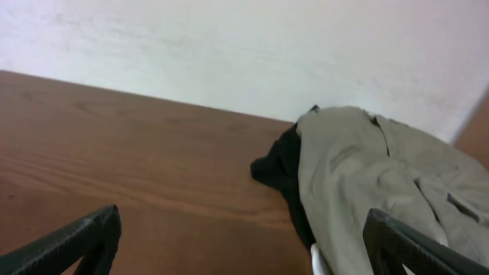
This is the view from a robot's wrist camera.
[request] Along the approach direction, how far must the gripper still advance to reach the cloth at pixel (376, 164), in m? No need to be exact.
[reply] It's 0.22 metres.
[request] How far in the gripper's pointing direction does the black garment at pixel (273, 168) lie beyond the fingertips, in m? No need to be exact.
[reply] Approximately 0.28 metres.
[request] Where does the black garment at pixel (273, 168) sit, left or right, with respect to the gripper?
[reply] Pretty sure it's right.
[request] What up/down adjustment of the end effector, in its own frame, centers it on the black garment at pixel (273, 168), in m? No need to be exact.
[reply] Move 0.14 metres down.
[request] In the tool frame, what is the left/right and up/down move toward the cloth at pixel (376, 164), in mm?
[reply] It's 184 millimetres to the right and 107 millimetres down.
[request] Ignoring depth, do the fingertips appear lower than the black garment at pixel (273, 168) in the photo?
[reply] Yes.
